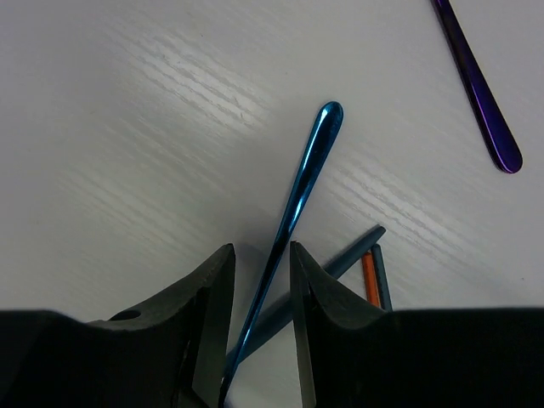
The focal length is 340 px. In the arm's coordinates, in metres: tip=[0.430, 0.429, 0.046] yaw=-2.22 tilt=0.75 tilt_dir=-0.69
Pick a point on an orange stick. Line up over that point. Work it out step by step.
Orange stick: at (369, 274)
Where the gripper would land: (262, 244)
Gap right in the picture ≈ 0.051 m
Gap up in the picture ≈ -0.015 m
Picture right, in the arm's axes = (cos(yaw), sin(yaw)) = (cos(-2.22), sin(-2.22)) = (-0.605, -0.797)
Picture up, in the arm's axes = (-sin(yaw), cos(yaw)) = (0.797, -0.605)
Move = gap right × picture right + gap up × picture up = 0.051 × (-0.605, -0.797) + (-0.015) × (0.797, -0.605) = (-0.043, -0.032) m
Target = tip + move = (0.430, 0.429) + (-0.043, -0.032) = (0.387, 0.397) m
Length of the move = √((-0.043)² + (-0.032)²) = 0.054 m
Lined up before the move (within 0.02 m)? 0.054 ≥ 0.02, so no
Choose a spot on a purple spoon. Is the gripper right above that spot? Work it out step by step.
Purple spoon: at (503, 148)
Where the gripper would land: (262, 244)
Gap right in the picture ≈ 0.109 m
Gap up in the picture ≈ 0.044 m
Picture right, in the arm's axes = (cos(yaw), sin(yaw)) = (cos(-2.22), sin(-2.22)) = (-0.605, -0.797)
Picture up, in the arm's axes = (-sin(yaw), cos(yaw)) = (0.797, -0.605)
Move = gap right × picture right + gap up × picture up = 0.109 × (-0.605, -0.797) + 0.044 × (0.797, -0.605) = (-0.031, -0.113) m
Target = tip + move = (0.430, 0.429) + (-0.031, -0.113) = (0.399, 0.316) m
Length of the move = √((-0.031)² + (-0.113)²) = 0.117 m
Lined up (within 0.02 m)? 0.117 ≥ 0.02, so no
